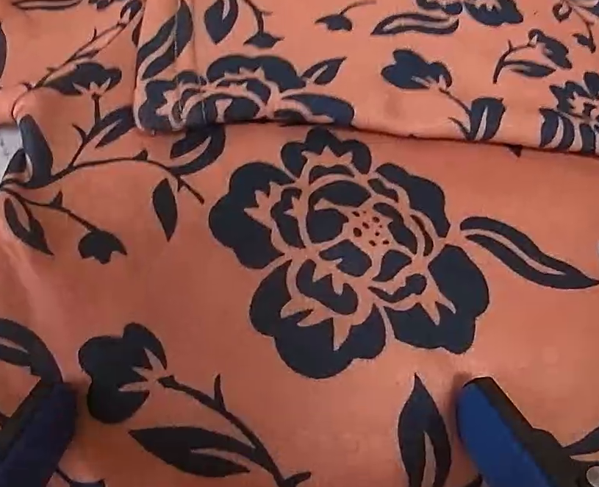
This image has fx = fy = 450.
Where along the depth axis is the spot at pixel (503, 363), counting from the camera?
0.125 meters

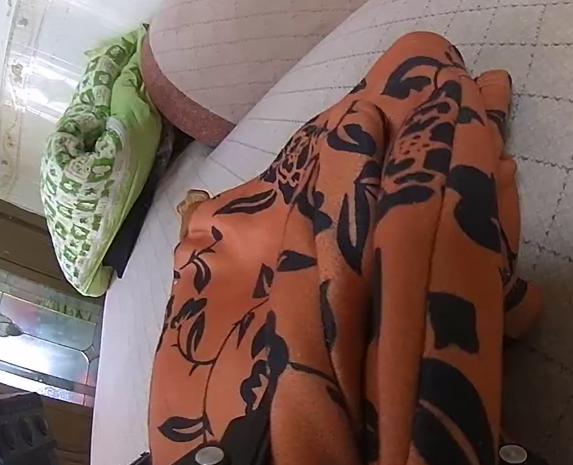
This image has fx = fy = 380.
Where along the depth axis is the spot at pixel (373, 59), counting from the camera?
0.262 meters

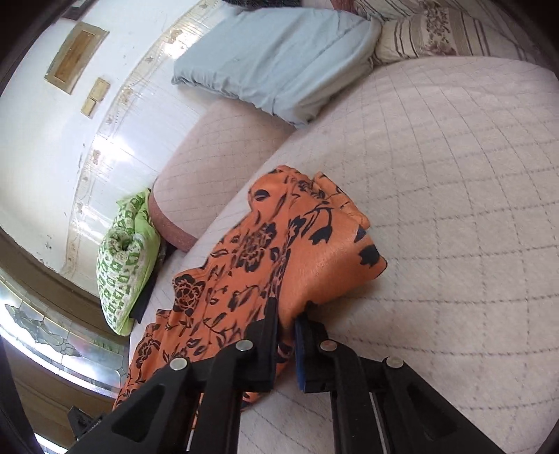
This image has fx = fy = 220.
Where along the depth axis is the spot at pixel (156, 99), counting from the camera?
0.589 meters

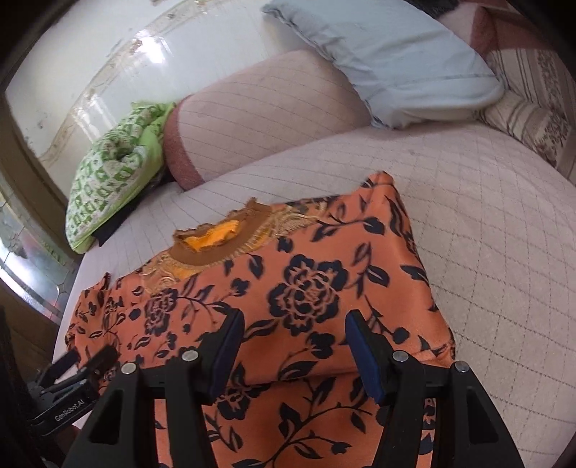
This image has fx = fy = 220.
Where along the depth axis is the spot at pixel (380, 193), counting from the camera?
0.201 meters

